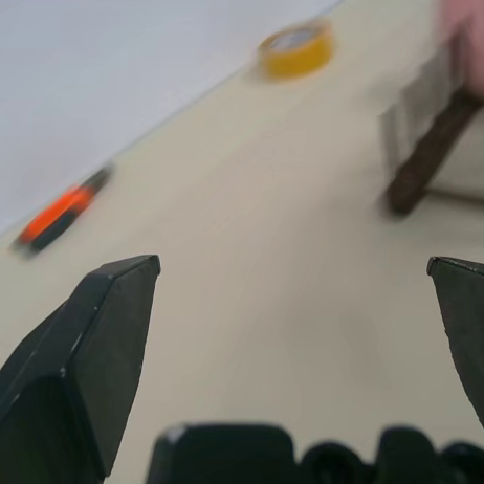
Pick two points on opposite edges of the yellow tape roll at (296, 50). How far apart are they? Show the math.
True size ≈ 10.8 cm
Edges: (259, 60), (333, 42)
Size in pixels = sqrt((333 - 259)^2 + (60 - 42)^2) = 76 px
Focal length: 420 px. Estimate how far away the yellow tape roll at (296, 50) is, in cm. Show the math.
Depth = focal length * true size / size in pixels = 420 * 10.8 / 76 = 59.7 cm
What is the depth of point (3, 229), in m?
0.52
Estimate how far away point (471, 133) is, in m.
0.39
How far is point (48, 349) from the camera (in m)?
0.06
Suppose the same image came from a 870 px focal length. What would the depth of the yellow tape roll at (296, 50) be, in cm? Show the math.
Depth = focal length * true size / size in pixels = 870 * 10.8 / 76 = 123.6 cm
